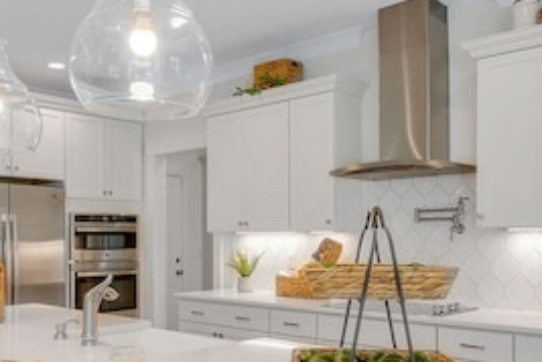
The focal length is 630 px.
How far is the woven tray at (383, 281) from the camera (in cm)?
143.0
